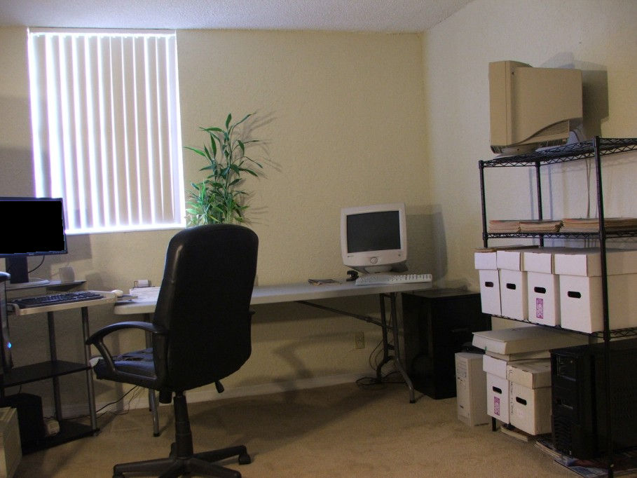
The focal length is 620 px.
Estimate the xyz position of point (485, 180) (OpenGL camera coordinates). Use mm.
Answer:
(1041, 365, -3850)

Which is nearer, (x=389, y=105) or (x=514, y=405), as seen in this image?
(x=514, y=405)

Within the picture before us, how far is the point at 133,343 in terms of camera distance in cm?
400

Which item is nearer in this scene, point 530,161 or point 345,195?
point 530,161

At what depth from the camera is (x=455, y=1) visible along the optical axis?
3.79 meters

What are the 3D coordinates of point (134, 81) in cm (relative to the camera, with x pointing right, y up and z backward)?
(-120, 103, -404)

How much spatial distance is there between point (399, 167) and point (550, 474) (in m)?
2.42

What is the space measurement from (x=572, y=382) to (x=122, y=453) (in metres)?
2.20

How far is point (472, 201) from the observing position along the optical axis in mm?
3988

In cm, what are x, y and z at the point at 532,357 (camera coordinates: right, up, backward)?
(104, -57, -300)

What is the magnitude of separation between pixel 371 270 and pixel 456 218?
28.0 inches

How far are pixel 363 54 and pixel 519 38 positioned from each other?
4.19 feet

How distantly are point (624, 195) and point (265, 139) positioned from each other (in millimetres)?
2316

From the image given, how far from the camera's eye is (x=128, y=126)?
402 centimetres

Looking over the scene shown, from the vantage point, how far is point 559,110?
2814 millimetres

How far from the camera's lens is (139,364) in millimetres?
2572

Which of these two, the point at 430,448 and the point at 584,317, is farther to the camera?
the point at 430,448

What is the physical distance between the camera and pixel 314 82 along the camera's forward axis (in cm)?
430

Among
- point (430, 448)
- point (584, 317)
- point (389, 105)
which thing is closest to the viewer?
point (584, 317)

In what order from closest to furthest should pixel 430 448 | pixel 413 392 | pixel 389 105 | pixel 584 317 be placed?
pixel 584 317, pixel 430 448, pixel 413 392, pixel 389 105

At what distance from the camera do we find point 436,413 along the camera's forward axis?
3500 millimetres

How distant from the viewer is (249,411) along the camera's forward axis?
3.78m

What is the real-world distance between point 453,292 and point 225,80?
2054 millimetres
